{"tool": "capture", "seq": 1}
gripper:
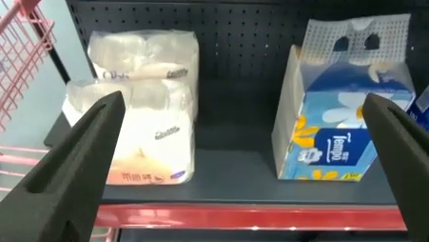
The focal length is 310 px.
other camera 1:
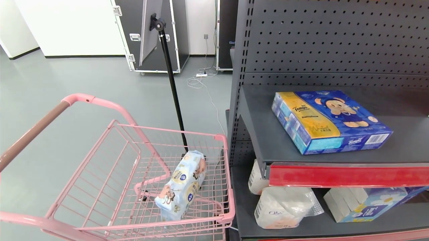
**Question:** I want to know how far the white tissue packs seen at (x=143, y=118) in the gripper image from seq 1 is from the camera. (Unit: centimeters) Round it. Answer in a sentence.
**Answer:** I'd say 39 cm.

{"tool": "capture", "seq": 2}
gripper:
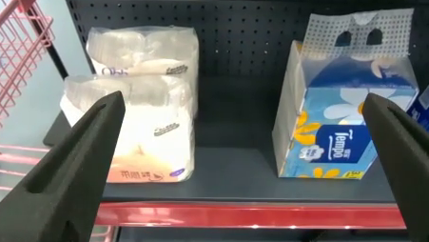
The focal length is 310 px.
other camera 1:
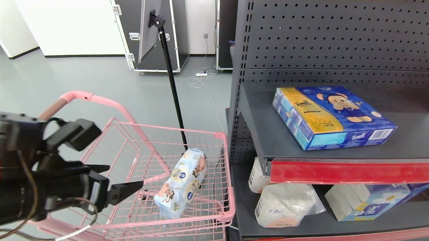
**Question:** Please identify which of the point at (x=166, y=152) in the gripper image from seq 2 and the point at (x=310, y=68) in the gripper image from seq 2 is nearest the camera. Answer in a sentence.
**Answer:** The point at (x=310, y=68) in the gripper image from seq 2 is in front.

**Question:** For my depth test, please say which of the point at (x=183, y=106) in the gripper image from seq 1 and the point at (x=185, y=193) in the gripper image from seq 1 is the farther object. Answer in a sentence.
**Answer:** The more distant is the point at (x=185, y=193) in the gripper image from seq 1.

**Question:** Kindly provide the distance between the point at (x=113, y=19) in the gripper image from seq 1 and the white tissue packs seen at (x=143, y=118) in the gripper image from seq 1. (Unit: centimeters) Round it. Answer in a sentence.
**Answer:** It comes to 27 cm.

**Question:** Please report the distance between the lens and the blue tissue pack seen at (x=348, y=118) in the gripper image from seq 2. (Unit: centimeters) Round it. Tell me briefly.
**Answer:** About 39 cm.

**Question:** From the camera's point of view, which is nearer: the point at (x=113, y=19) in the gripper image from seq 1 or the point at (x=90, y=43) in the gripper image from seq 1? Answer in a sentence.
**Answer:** That would be the point at (x=90, y=43) in the gripper image from seq 1.

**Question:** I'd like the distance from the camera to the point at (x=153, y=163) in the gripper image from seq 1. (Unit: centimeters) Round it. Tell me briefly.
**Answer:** Depth: 44 cm.

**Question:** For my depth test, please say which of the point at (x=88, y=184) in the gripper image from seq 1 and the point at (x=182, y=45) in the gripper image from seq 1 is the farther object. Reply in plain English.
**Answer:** The point at (x=182, y=45) in the gripper image from seq 1, by depth.

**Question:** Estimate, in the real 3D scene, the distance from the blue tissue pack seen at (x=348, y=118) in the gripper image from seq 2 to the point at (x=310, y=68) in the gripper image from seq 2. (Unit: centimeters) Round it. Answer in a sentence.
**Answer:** It's about 8 cm.

